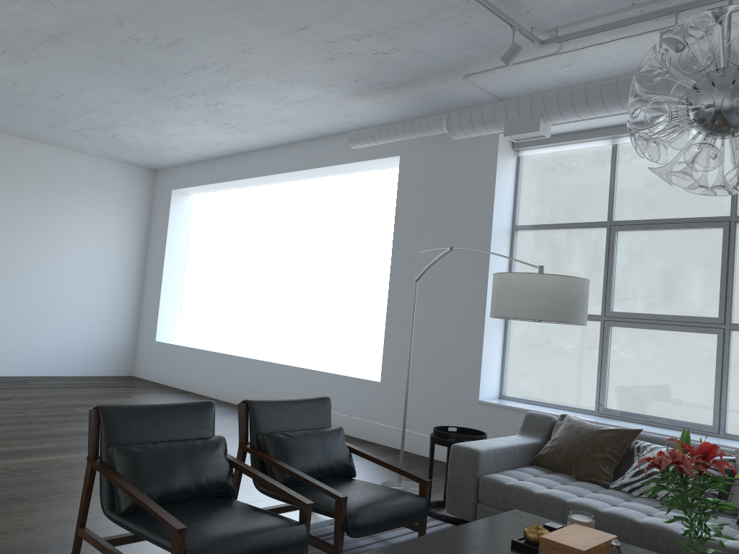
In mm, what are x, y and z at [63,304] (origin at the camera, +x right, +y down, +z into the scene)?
(-4356, 396, 9122)

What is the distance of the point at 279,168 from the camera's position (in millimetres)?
7851

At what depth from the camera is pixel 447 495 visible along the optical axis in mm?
3671

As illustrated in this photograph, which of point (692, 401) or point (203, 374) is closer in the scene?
point (203, 374)

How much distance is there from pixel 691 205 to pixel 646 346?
469 centimetres

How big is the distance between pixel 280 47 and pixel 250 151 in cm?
347

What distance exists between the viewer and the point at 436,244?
6.02 meters

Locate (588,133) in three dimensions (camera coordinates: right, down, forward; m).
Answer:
(1.82, -1.20, 5.32)

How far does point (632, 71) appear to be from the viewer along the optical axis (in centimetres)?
480

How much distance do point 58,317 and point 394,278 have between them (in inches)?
214

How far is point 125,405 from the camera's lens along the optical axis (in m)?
3.09

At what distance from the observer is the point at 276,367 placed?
294 inches

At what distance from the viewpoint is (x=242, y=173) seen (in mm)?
8394

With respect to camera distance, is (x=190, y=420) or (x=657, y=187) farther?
(x=657, y=187)

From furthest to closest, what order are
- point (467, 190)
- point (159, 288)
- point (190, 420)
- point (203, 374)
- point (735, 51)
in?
point (159, 288), point (203, 374), point (467, 190), point (190, 420), point (735, 51)

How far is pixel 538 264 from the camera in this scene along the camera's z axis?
629 inches

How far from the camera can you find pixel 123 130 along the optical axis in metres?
7.79

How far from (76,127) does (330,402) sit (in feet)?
18.8

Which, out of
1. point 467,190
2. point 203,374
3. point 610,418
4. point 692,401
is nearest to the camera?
point 610,418

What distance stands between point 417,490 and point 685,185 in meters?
3.18

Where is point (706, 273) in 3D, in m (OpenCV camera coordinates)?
(9.40, -0.11, 17.83)

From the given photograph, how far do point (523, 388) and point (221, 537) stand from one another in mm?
13795

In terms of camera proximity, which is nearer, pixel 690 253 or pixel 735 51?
pixel 735 51
